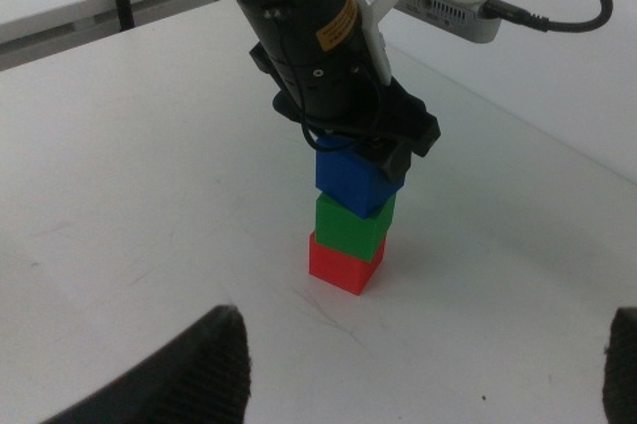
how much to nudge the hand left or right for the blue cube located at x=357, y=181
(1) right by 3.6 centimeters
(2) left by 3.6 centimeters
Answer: 2
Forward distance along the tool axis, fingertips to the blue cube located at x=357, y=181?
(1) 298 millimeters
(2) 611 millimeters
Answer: 1
